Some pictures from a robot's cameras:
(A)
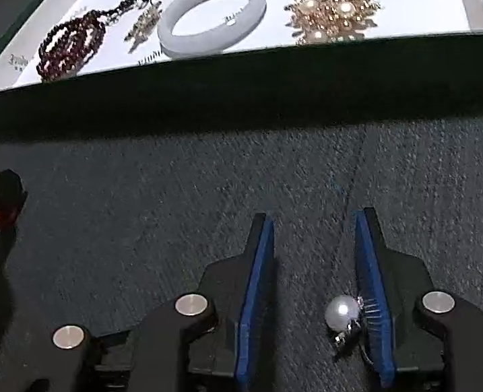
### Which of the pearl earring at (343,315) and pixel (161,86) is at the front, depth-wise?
The pearl earring at (343,315).

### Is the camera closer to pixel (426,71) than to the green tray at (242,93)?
Yes.

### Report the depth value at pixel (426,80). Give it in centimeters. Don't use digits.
Fourteen centimetres.

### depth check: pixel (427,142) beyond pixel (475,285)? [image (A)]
Yes.

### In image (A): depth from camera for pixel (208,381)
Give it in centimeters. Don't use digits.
Seven centimetres.

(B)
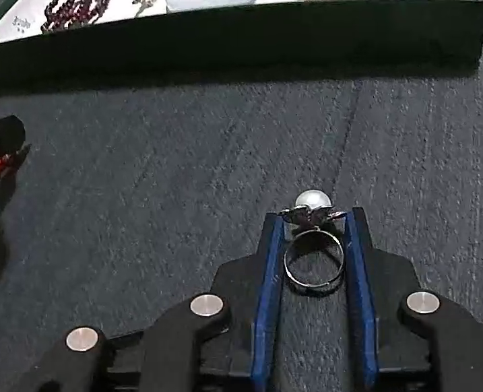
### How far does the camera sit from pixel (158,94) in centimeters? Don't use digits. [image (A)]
Eighteen centimetres.

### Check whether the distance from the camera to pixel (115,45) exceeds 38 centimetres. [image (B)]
No.

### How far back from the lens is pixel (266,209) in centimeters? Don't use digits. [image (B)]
Fifteen centimetres.

